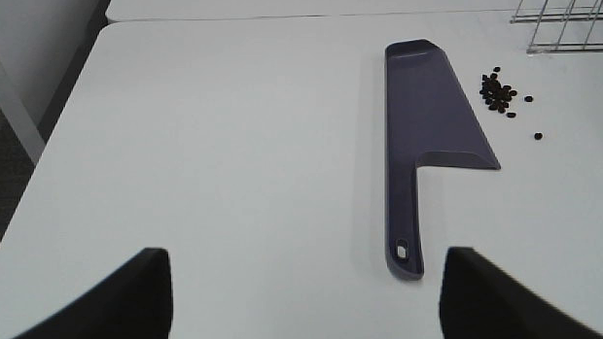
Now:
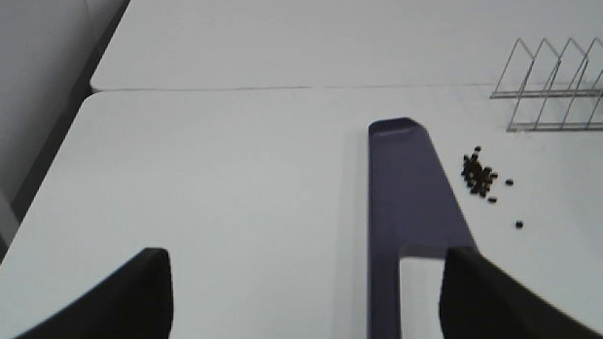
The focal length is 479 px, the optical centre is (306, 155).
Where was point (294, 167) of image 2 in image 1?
[312, 86]
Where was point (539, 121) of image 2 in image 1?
[560, 43]
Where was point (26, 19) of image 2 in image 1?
out of view
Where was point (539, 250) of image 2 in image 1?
[557, 158]
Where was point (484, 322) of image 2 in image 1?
on the gripper
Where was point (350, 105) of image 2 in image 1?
[367, 29]
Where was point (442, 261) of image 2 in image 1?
[458, 170]
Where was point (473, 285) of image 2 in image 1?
on the gripper
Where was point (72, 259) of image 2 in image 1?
[99, 167]
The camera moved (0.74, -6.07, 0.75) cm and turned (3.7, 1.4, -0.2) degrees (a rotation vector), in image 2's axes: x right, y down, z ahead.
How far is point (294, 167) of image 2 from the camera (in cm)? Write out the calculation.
Match in image 1: (312, 86)
Lens distortion: small
Corrected for the turn = (312, 86) rotated by (-3.7, -1.4, 0.2) degrees = (300, 117)
Disparity in y = 117 - 167 = -50 px
Pixels from centre = 117 - 155 = -38 px
Depth = (focal length · move down - pixels from centre · move ahead) / disparity = (479 · (-6.07) - (-38) · 0.75) / (-50) = (-2907.53 - (-28.5)) / (-50) = -2879.03 / (-50) = 57.6 cm
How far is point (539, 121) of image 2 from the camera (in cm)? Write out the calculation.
Match in image 1: (560, 43)
Lens distortion: small
Corrected for the turn = (560, 43) rotated by (-3.7, -1.4, 0.2) degrees = (542, 77)
Disparity in y = 77 - 121 = -44 px
Pixels from centre = 77 - 155 = -78 px
Depth = (focal length · move down - pixels from centre · move ahead) / disparity = (479 · (-6.07) - (-78) · 0.75) / (-44) = (-2907.53 - (-58.5)) / (-44) = -2849.03 / (-44) = 64.8 cm
